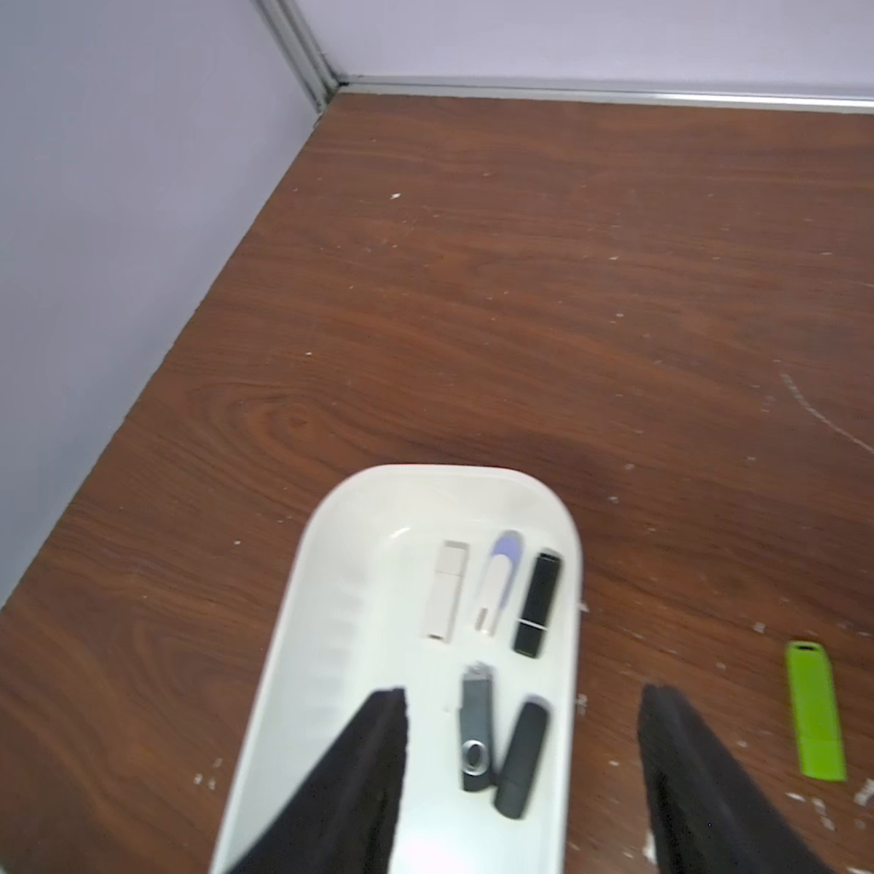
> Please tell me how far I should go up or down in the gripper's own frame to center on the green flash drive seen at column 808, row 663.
13.1 cm down.
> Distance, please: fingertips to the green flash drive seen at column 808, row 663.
24.2 cm.
